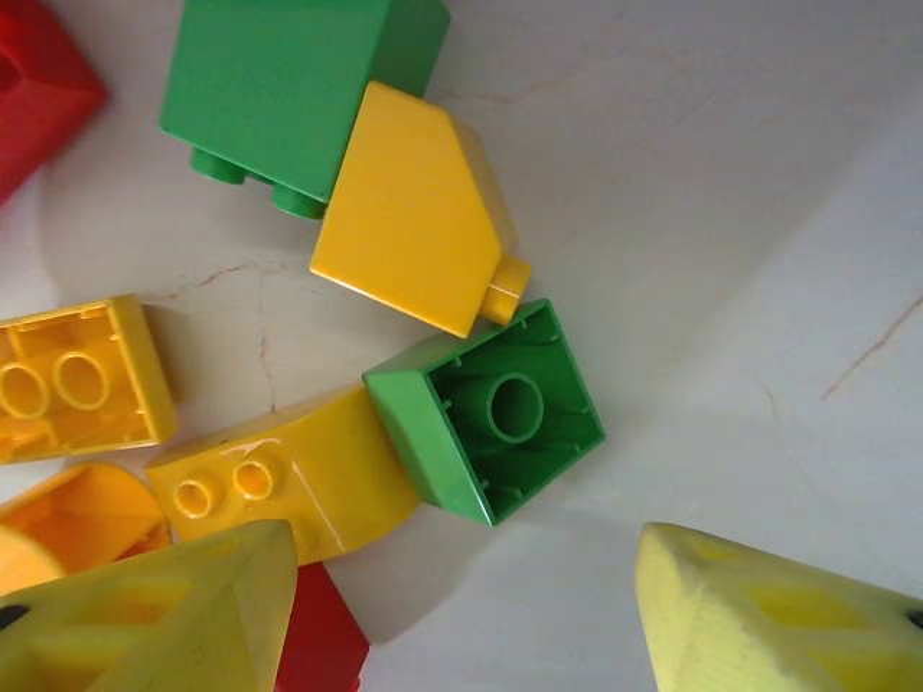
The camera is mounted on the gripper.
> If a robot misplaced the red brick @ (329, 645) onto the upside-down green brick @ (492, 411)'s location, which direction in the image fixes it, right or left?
left
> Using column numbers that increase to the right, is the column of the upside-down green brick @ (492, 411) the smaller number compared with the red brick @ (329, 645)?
no
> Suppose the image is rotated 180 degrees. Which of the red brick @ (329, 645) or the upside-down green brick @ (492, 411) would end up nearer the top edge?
the red brick
